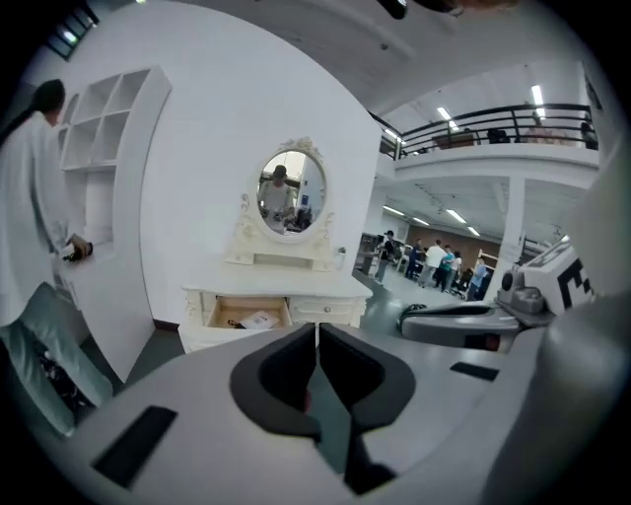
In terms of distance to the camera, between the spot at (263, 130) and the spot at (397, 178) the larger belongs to the spot at (397, 178).
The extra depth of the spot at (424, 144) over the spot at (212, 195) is 169.2 cm.
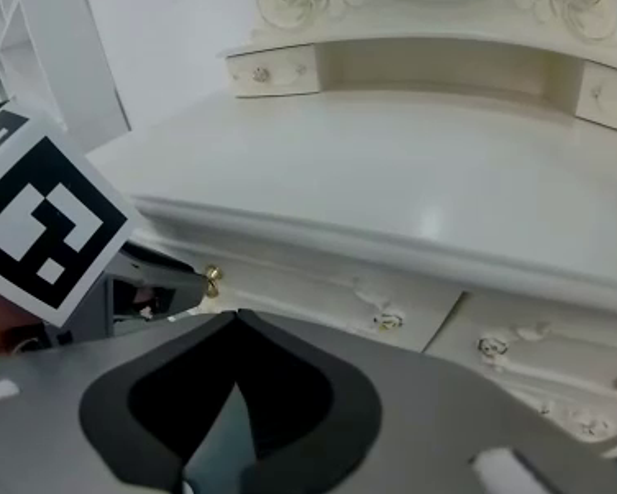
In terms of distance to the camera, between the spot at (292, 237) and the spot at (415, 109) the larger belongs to the spot at (415, 109).
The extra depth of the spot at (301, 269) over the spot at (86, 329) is 9.2 cm.
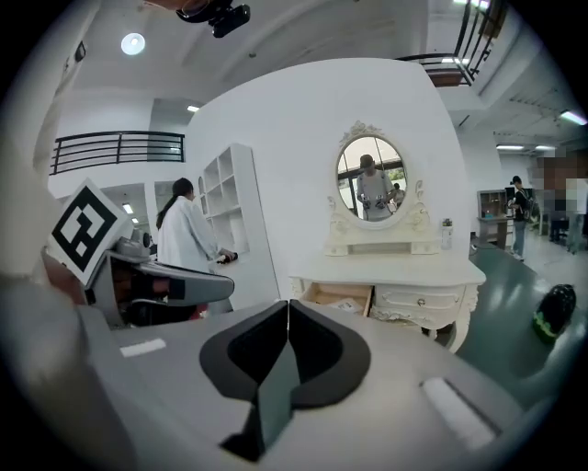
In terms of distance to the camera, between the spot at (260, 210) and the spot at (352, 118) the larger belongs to the spot at (260, 210).
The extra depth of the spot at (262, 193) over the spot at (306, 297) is 72.6 cm.
